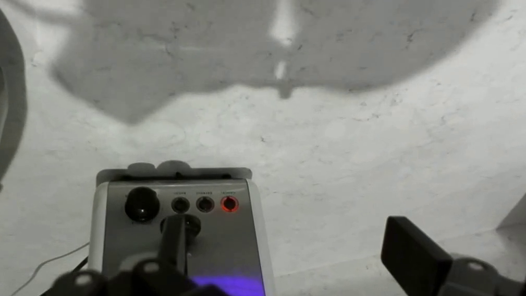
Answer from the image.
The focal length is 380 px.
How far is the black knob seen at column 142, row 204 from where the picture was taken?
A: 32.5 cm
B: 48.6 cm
A

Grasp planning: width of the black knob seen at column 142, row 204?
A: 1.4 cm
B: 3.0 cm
B

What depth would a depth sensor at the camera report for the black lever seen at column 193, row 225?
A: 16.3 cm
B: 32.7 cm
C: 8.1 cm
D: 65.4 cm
B

